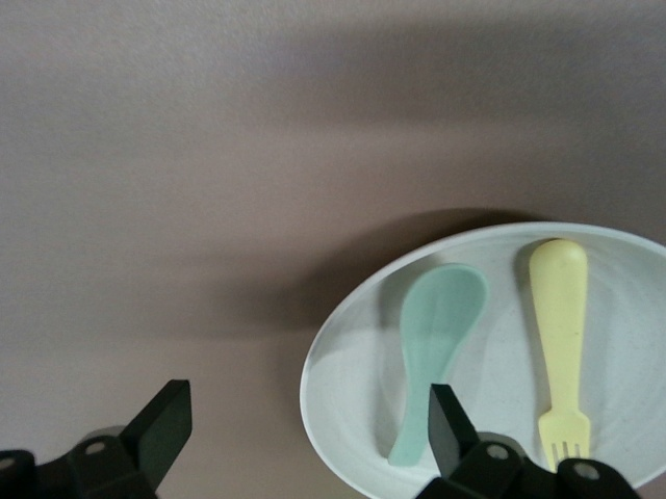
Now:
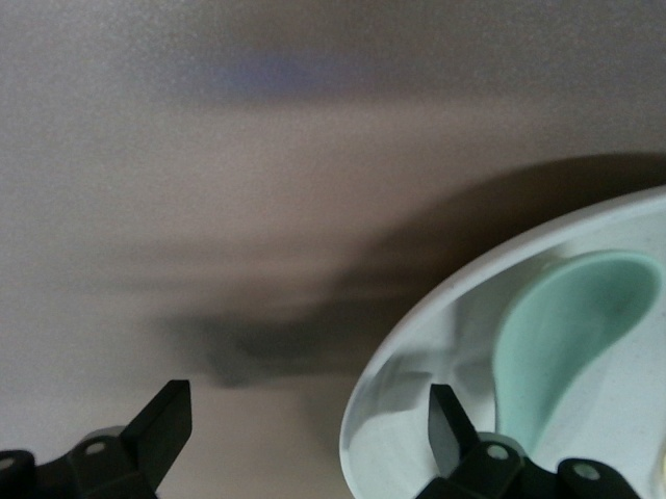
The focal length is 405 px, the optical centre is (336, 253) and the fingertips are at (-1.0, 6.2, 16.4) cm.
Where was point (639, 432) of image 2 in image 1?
[517, 401]
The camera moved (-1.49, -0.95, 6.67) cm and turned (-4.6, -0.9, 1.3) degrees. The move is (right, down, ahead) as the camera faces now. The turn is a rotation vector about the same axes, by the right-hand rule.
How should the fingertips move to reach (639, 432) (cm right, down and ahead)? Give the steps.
Same point in image 1: (517, 401)
Lens distortion: small
Corrected for the turn = (517, 401) rotated by (4.6, 0.9, -1.3) degrees = (523, 362)
Parallax in x = 523 - 639 = -116 px
Pixels from centre = 523 - 336 = 187 px
Depth = (focal length * move right - pixels from centre * move ahead) / parallax = (405 * (-1.49) - 187 * 6.67) / (-116) = (-603.45 - 1247.29) / (-116) = -1850.74 / (-116) = 16.0 cm
Right of the camera = (x - centre x) * depth / focal length = (639 - 336) * 16.0 / 405 = 12.0 cm
Down from the camera = (y - centre y) * depth / focal length = (432 - 253) * 16.0 / 405 = 7.1 cm
Offset = (right, down, depth) - fingertips = (12.0, 7.1, 16.0) - (-1.0, 6.2, 16.4) = (13.0, 0.9, -0.4) cm
Between the fingers? no
